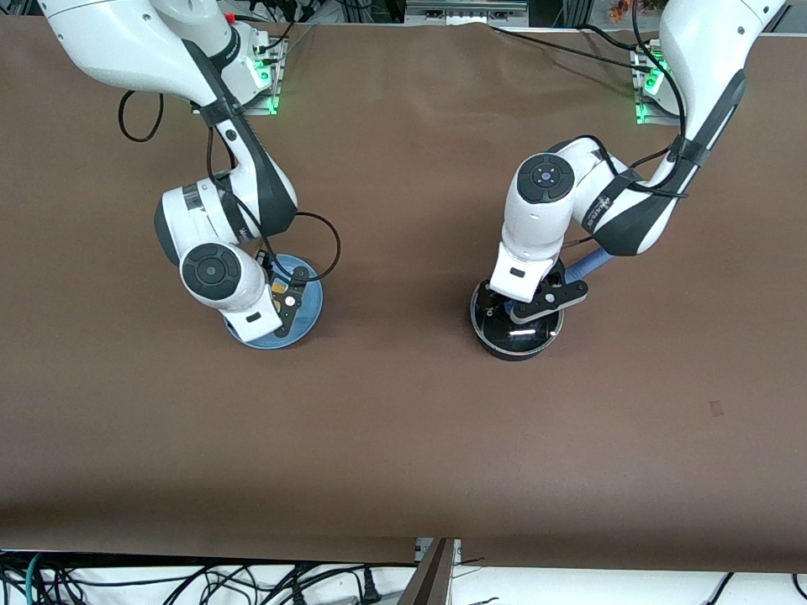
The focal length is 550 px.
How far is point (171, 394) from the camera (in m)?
1.05
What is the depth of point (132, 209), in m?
1.18
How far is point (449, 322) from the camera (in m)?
1.09
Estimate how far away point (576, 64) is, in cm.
129.6
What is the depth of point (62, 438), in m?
1.03
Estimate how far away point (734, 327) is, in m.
1.09
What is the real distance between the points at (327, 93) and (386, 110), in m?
0.15
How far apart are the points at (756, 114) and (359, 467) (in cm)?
116.4
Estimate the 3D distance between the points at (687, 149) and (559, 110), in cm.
66.0
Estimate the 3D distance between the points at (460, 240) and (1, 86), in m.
1.14
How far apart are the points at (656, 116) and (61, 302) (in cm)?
134.4
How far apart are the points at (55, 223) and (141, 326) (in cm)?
31.9
